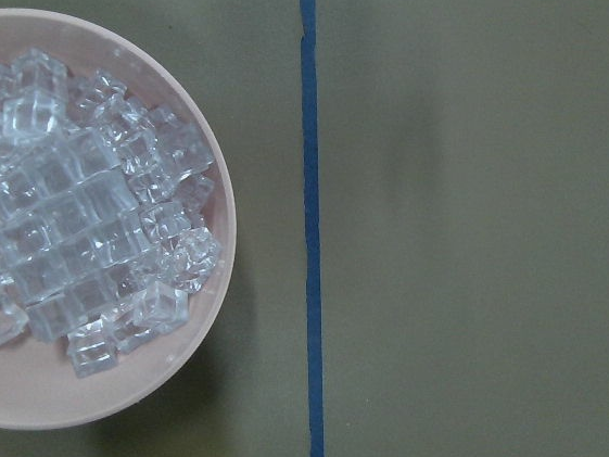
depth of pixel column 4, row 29 247 mm
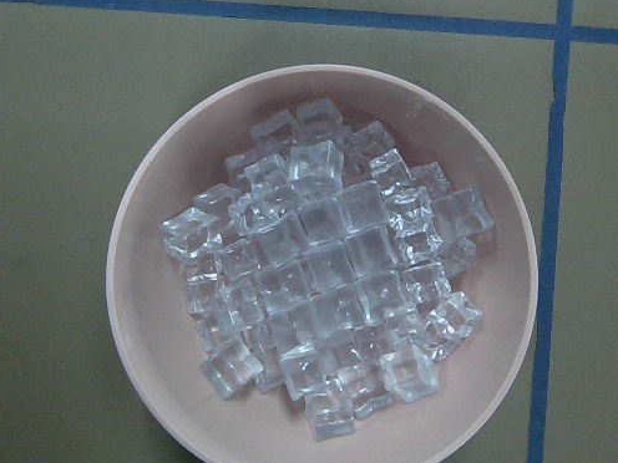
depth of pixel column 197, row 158 308 mm
